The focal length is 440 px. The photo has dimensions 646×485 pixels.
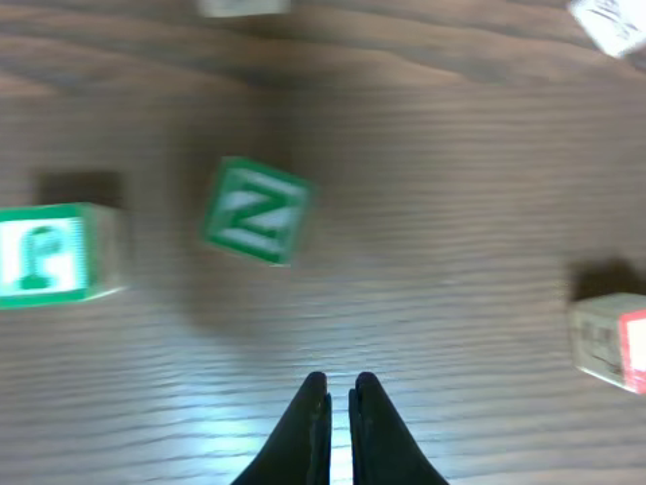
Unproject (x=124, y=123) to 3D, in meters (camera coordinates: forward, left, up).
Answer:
(0.166, 0.075, 0.045)

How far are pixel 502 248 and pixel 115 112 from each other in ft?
0.54

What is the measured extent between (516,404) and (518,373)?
0.53 inches

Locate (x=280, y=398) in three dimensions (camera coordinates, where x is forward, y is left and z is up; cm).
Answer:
(17.3, 1.7, -6.1)

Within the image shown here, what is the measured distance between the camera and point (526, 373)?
0.18 metres

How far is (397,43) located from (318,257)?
0.09m

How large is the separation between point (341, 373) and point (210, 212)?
0.08 m

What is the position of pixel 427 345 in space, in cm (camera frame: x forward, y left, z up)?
(18.0, -4.3, -4.3)

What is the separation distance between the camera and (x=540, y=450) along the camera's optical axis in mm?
186

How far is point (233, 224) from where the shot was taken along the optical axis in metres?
0.14

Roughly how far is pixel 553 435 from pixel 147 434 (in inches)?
6.66

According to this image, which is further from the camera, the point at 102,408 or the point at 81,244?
the point at 102,408

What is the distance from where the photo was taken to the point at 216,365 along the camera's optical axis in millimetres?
170

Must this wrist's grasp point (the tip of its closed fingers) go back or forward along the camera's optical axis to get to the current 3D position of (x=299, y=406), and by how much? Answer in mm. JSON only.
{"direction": "back", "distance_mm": 17}

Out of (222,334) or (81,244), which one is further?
(222,334)

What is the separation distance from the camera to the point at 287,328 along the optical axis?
0.569 ft

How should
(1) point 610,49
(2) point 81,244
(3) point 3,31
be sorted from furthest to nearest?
1. (1) point 610,49
2. (3) point 3,31
3. (2) point 81,244

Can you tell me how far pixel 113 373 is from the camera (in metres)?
0.17

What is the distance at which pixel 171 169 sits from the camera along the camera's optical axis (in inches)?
6.63

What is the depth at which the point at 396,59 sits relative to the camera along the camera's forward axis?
0.18 meters

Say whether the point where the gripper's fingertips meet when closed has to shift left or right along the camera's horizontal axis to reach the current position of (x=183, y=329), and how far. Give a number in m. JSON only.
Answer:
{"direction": "left", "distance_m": 0.055}

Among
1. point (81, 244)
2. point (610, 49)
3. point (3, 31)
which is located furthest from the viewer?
point (610, 49)

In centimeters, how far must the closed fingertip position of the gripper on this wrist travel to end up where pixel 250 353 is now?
8.3

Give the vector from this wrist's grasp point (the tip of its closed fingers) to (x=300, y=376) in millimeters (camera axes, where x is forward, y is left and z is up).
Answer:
(79, 11, -19)

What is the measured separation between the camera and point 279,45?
0.17m

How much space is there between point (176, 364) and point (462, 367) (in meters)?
0.12
